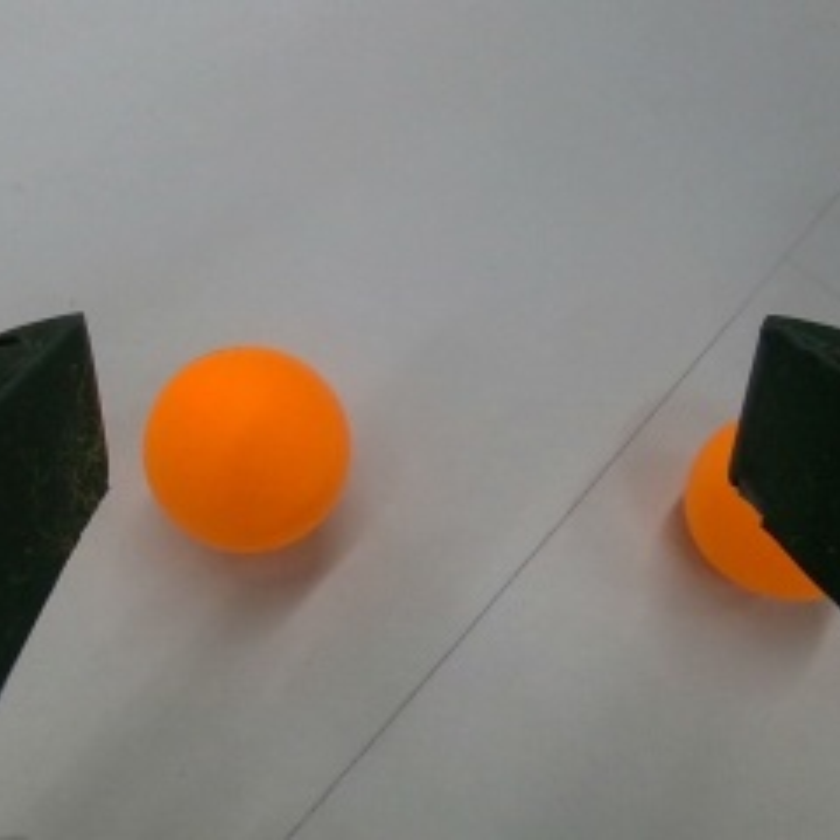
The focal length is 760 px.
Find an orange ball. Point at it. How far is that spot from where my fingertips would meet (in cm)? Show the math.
Where the fingertips would meet: at (404, 387), depth: about 10.8 cm
Orange ball: at (250, 428), depth: about 13.3 cm
Ahead = object depth - fingertip depth = 13.3 - 10.8 = 2.5 cm
Right of the fingertips: about -2.6 cm
Down from the fingertips: about 0.6 cm
Total distance = sqrt(ahead^2 + right^2 + down^2) = sqrt(2.5^2 + (-2.6)^2 + 0.6^2) = 3.7 cm
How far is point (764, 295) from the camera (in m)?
0.218
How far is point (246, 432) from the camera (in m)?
0.133
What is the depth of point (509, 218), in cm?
22.0
